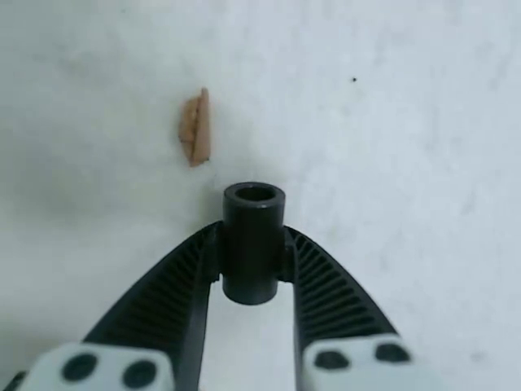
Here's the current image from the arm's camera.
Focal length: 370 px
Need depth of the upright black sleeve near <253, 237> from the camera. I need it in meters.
Around 0.109 m.
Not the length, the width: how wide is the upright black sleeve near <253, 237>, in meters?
That'd be about 0.022 m.
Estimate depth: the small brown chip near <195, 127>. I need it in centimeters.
Maybe 10.7 cm.
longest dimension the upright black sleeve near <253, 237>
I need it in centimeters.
My estimate is 4.0 cm.
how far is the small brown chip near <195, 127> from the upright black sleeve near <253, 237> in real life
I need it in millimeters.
They're about 37 mm apart.
